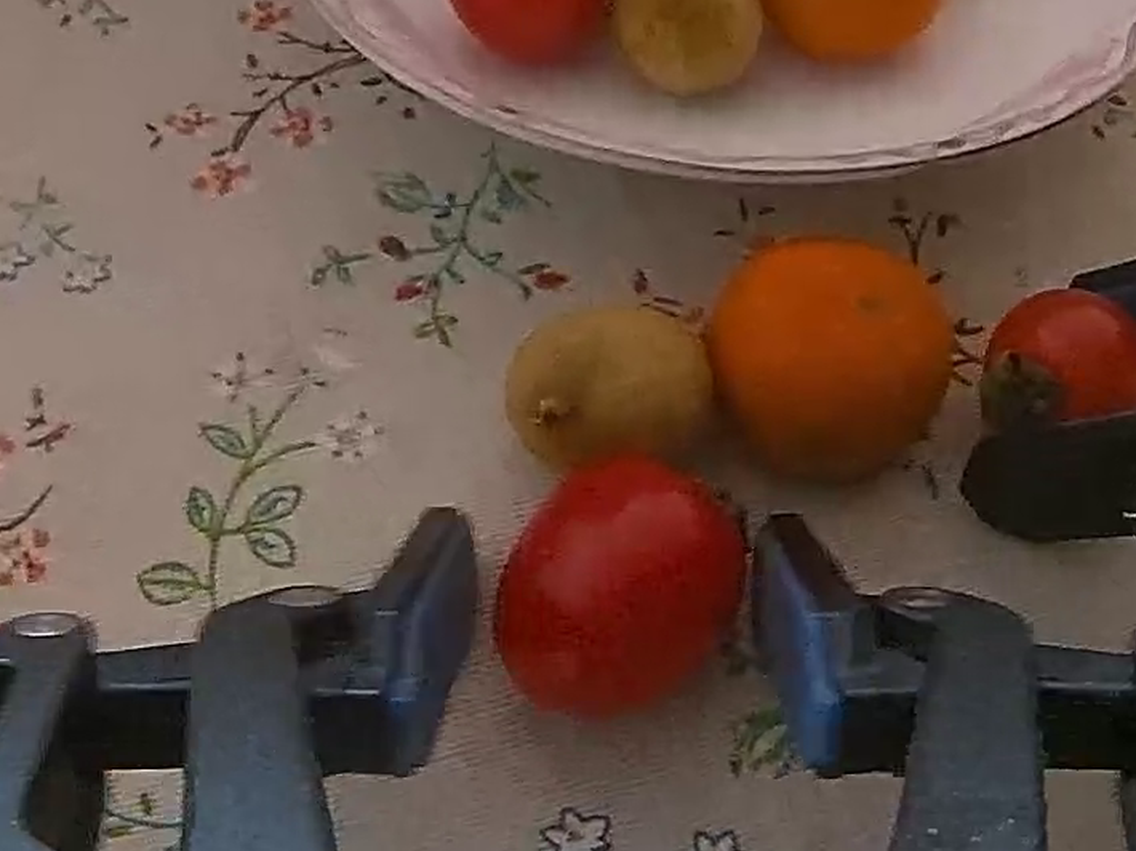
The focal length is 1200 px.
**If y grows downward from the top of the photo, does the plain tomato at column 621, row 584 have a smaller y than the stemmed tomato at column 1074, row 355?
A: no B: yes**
A

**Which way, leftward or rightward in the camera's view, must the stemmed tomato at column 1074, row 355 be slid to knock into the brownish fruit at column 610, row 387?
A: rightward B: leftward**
B

